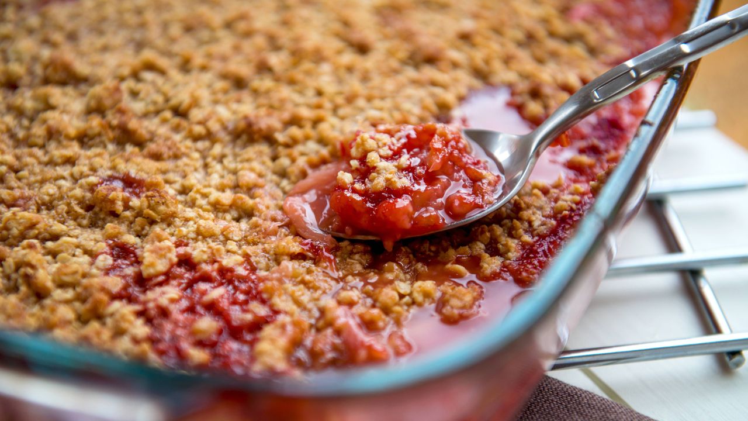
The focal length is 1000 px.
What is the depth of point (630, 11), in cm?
43.0
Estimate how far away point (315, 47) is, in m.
0.397
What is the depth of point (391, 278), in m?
0.315
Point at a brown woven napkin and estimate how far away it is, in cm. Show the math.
Pixel: (573, 404)
Edge pixels: (529, 400), (651, 418)
Size in pixels = √((651 - 529)² + (418 - 400)²) = 123 px
True size ≈ 3.8 cm
Depth = focal length × true size / size in pixels = 1000 × 3.8 / 123 = 30.9 cm
